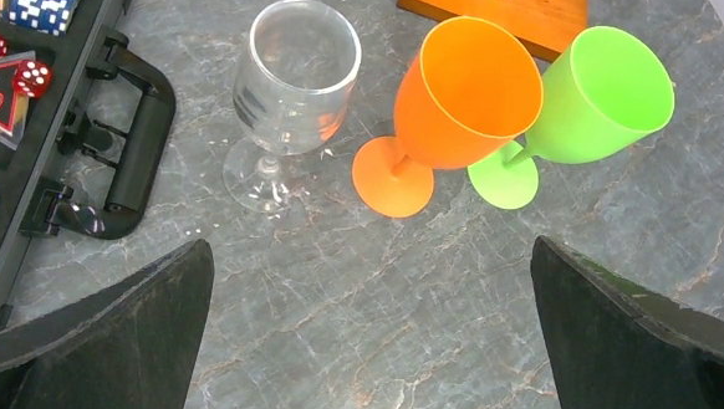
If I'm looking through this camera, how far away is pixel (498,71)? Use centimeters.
That's 35cm.

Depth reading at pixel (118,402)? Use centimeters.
Roughly 10cm from the viewpoint.

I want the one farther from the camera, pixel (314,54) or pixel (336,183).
My answer is pixel (336,183).

